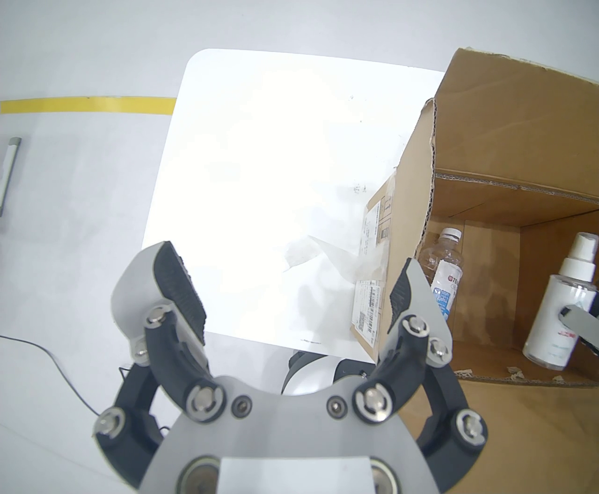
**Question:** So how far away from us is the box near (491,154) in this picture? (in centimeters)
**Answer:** 22.5 cm.

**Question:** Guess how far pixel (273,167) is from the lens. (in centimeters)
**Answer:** 43.6 cm.

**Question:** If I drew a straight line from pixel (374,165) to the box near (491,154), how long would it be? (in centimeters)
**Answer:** 21.6 cm.

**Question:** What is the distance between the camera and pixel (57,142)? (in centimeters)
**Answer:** 115.4 cm.

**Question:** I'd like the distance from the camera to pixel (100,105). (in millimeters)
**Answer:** 1168 mm.

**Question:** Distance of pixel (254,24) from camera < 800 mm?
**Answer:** No.

